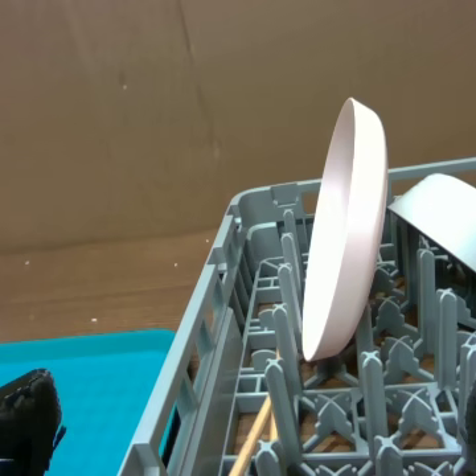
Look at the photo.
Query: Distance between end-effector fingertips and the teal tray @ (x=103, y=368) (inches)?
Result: The gap from the gripper tips to the teal tray @ (x=103, y=368) is around 13.8 inches.
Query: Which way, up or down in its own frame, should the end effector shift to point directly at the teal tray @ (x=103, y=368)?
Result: To aim directly at the teal tray @ (x=103, y=368), the end effector must shift, in its own frame, down.
